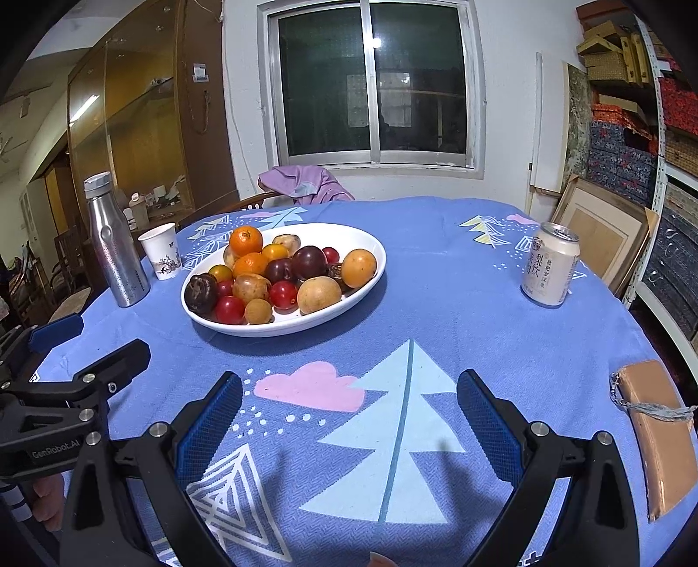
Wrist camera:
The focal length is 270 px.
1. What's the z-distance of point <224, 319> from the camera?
24.2 cm.
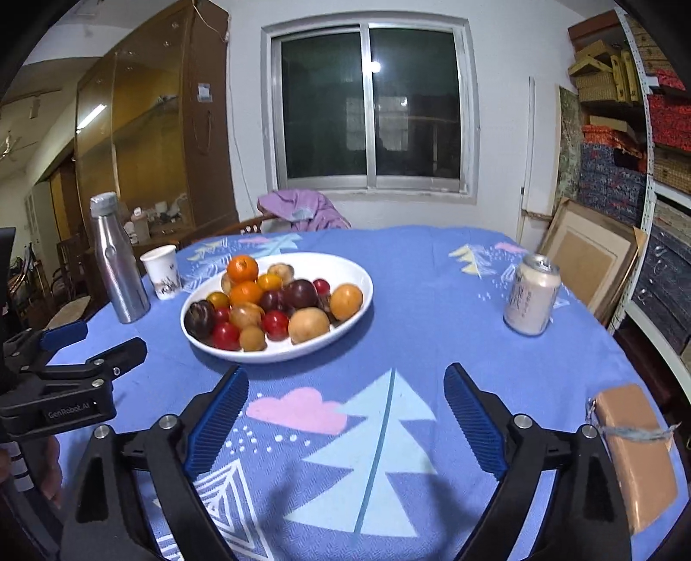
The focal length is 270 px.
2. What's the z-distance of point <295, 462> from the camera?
17.2 cm.
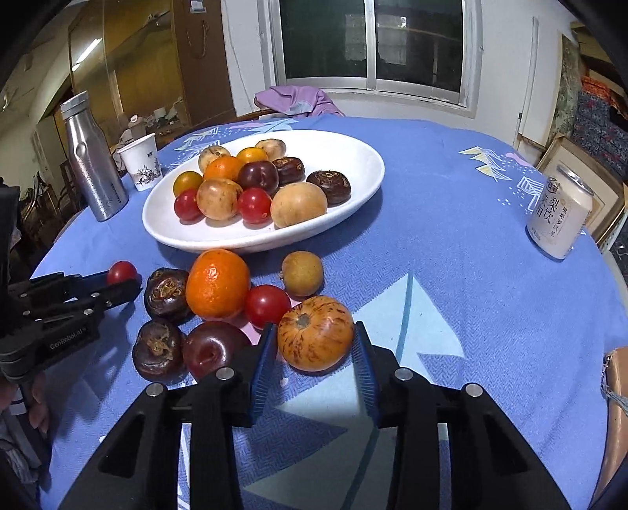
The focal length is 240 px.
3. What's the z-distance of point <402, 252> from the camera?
18.1 cm.
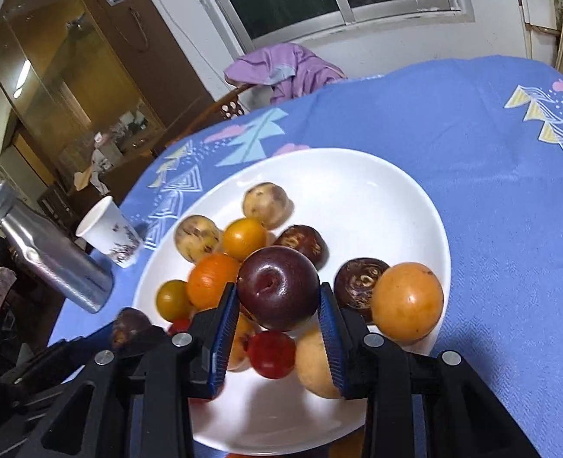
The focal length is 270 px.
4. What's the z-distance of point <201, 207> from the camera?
27.5 cm.
